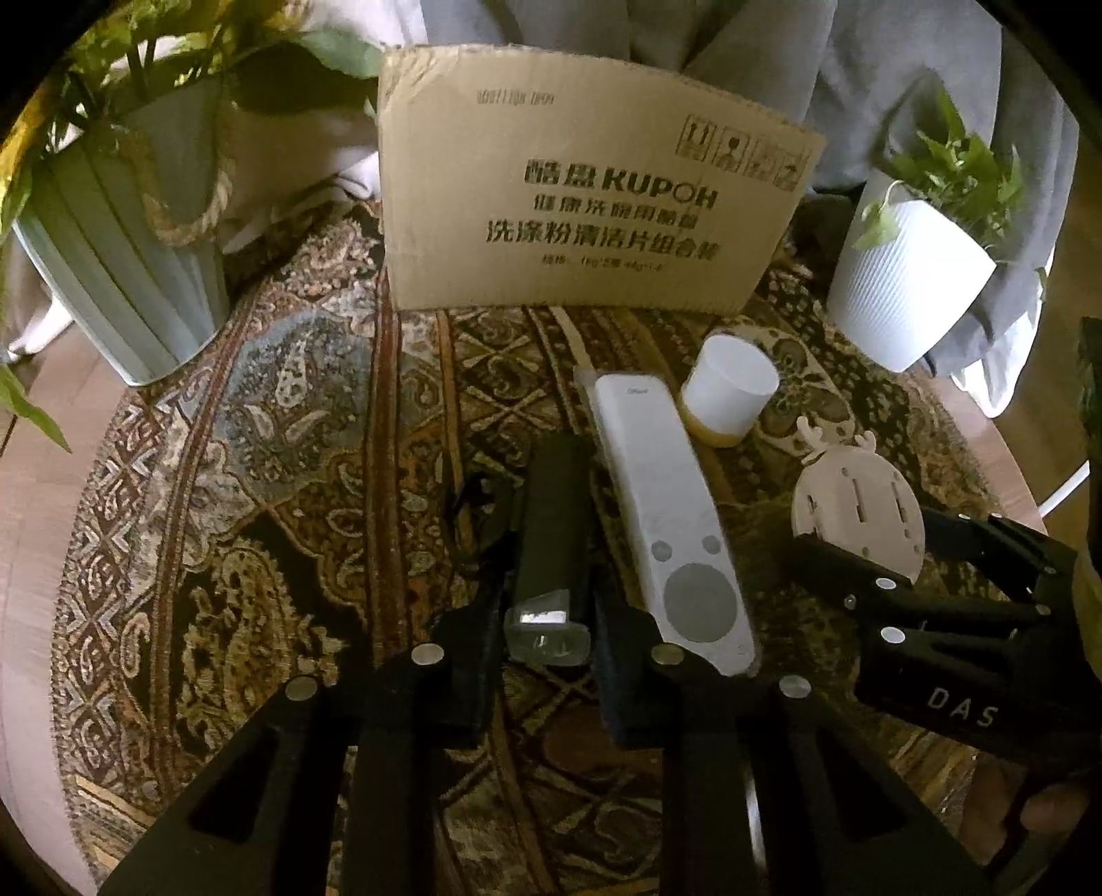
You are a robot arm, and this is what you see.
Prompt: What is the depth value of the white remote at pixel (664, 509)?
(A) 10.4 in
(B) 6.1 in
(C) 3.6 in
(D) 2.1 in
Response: (B)

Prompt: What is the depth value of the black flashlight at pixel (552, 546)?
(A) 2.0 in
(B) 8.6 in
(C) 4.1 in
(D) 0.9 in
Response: (C)

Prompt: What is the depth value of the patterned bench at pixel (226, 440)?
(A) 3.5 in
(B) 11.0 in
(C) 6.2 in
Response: (C)

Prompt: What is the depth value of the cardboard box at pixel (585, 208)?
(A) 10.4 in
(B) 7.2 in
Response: (B)

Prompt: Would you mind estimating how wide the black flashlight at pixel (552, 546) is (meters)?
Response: 0.018 m

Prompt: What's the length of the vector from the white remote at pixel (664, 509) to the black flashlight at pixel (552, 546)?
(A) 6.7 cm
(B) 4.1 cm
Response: (A)

